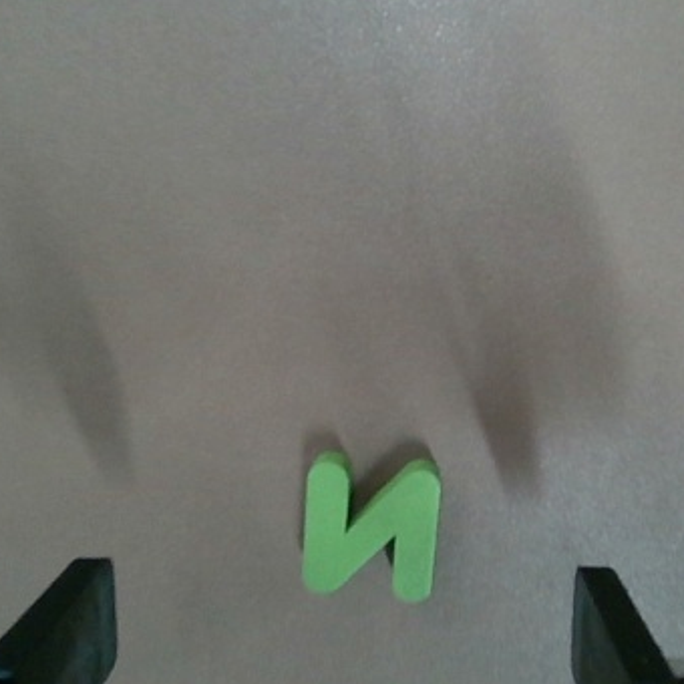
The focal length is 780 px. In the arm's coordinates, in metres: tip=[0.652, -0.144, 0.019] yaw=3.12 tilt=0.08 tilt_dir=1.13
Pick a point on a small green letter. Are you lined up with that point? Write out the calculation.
Small green letter: at (399, 520)
Spot straight below the gripper: (350, 574)
Offset right in the picture ≈ 0.011 m
Offset up in the picture ≈ 0.013 m
Picture right, in the arm's axes = (cos(yaw), sin(yaw)) = (cos(3.12), sin(3.12)) = (-1.000, 0.022)
Picture up, in the arm's axes = (-sin(yaw), cos(yaw)) = (-0.022, -1.000)
Move = offset right × picture right + offset up × picture up = 0.011 × (-1.000, 0.022) + 0.013 × (-0.022, -1.000) = (-0.011, -0.013) m
Goal = tip + move = (0.652, -0.144) + (-0.011, -0.013) = (0.641, -0.157) m
Distance to move = √((-0.011)² + (-0.013)²) = 0.017 m
Lined up (within 0.02 m)? 0.017 < 0.02, so yes
